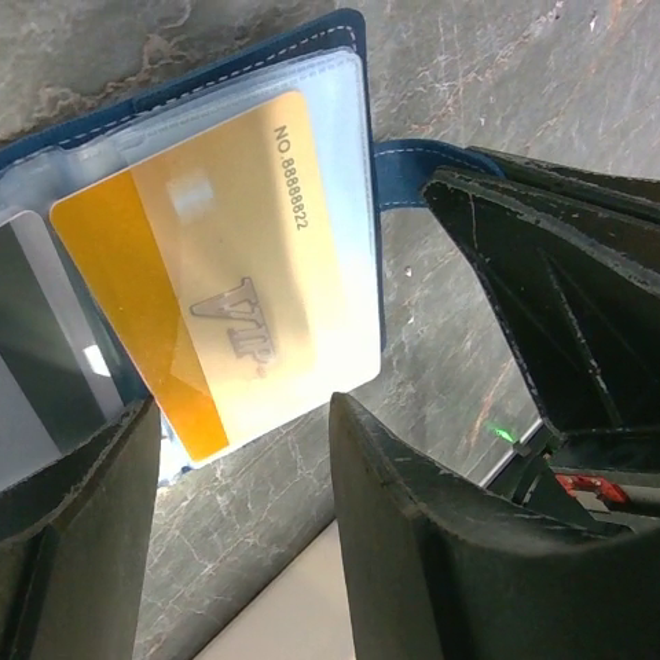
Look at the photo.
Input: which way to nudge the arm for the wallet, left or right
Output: left
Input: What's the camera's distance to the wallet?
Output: approx. 4.7 inches
